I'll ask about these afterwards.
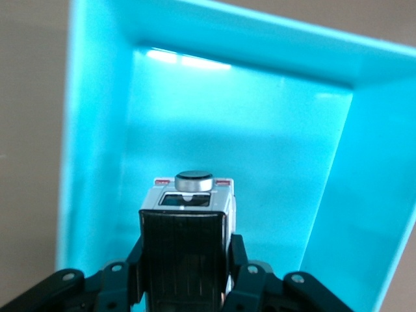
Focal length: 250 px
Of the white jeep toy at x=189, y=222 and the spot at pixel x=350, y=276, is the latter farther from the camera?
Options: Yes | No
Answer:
Yes
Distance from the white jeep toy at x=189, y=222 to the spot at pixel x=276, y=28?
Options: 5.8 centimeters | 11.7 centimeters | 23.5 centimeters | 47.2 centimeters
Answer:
11.7 centimeters
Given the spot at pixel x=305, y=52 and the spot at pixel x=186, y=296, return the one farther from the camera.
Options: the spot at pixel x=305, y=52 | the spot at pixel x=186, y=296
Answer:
the spot at pixel x=305, y=52
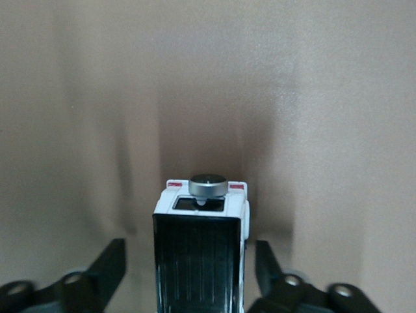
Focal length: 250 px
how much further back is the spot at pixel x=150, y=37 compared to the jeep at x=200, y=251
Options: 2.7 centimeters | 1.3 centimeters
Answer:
2.7 centimeters
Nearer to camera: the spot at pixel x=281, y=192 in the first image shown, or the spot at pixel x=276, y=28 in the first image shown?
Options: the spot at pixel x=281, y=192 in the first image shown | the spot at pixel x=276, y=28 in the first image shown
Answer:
the spot at pixel x=276, y=28 in the first image shown
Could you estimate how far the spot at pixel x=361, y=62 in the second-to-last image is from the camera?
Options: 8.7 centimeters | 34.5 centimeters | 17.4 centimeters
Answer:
17.4 centimeters
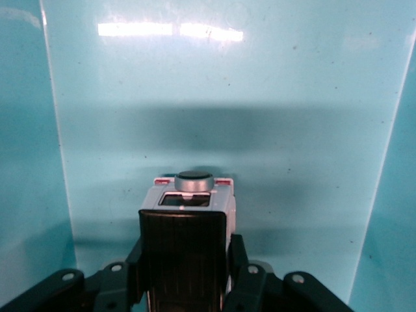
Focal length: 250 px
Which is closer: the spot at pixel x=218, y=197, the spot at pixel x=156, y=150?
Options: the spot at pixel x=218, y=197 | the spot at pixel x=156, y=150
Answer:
the spot at pixel x=218, y=197
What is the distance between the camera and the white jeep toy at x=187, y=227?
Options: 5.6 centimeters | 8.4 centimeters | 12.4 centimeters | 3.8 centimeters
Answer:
12.4 centimeters
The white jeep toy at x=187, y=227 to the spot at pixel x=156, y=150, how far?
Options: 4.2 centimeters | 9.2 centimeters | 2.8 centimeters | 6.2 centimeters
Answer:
6.2 centimeters
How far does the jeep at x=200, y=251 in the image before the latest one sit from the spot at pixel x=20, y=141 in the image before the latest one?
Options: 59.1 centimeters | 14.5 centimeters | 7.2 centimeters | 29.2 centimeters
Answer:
14.5 centimeters
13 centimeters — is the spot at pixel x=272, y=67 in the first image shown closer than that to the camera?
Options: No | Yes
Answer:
No
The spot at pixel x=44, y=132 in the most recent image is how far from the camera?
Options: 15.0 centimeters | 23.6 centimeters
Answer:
15.0 centimeters
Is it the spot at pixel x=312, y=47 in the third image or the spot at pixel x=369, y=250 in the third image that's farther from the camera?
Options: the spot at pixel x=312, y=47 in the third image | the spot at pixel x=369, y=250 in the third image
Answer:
the spot at pixel x=369, y=250 in the third image
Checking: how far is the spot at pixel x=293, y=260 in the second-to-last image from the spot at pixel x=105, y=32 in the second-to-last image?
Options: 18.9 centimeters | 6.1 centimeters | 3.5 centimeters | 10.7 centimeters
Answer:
18.9 centimeters
